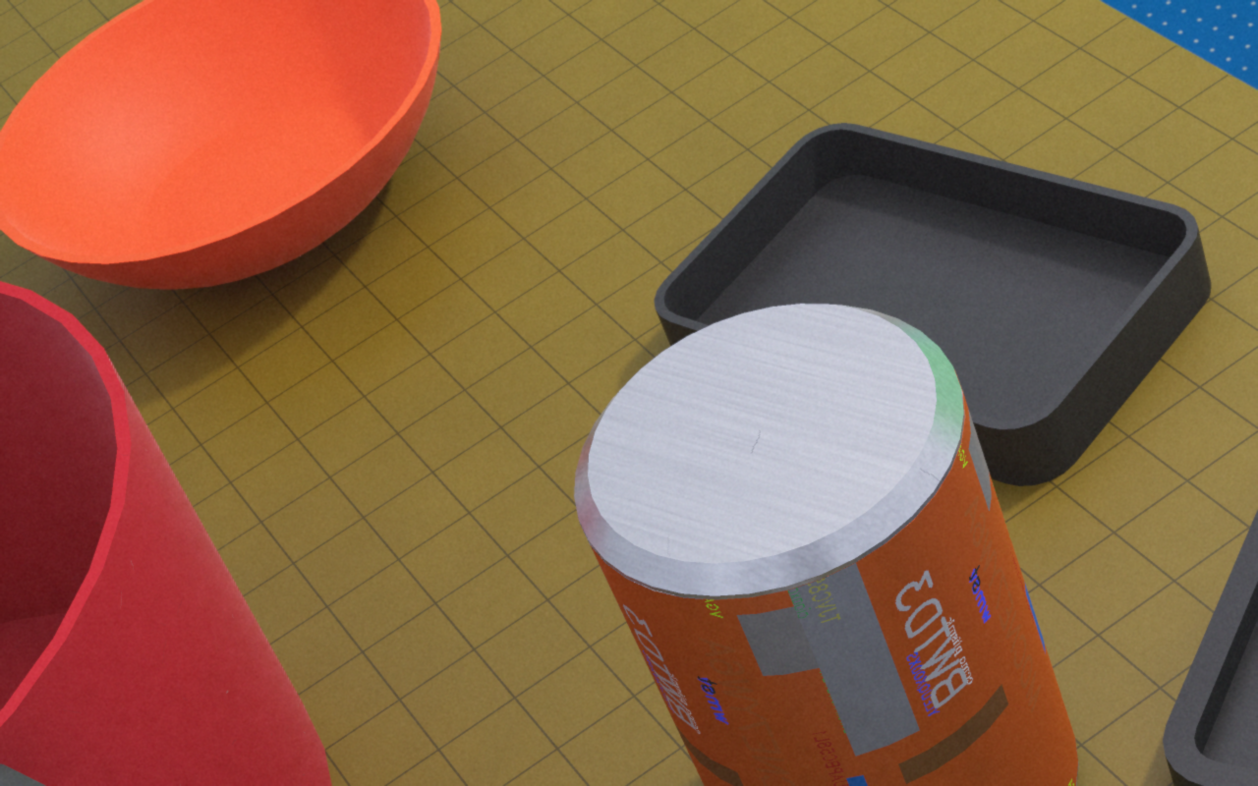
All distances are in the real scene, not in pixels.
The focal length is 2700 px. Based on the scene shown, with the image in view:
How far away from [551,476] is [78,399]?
0.123m

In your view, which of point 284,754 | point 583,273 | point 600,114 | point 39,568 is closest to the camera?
point 284,754

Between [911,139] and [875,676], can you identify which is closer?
[875,676]

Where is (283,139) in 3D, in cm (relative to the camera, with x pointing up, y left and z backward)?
(7.6, 10.4, -81.1)

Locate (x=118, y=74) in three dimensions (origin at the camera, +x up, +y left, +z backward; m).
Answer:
(0.097, 0.156, -0.821)

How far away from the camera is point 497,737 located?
610 mm

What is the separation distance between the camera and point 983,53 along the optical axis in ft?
2.422

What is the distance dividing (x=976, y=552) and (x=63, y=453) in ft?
0.802

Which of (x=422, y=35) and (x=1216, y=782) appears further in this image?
(x=422, y=35)

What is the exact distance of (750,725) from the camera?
0.494 meters

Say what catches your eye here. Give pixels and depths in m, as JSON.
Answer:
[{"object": "bowl", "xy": [214, 136], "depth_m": 0.823}]

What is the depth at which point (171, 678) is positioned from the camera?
534 mm

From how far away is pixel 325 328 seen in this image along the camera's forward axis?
2.435 feet

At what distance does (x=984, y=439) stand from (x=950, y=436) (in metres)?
0.134

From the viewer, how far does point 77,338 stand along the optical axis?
0.571m

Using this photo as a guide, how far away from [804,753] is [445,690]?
0.493ft

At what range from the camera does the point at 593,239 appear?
733 millimetres

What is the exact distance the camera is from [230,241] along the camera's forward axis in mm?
720
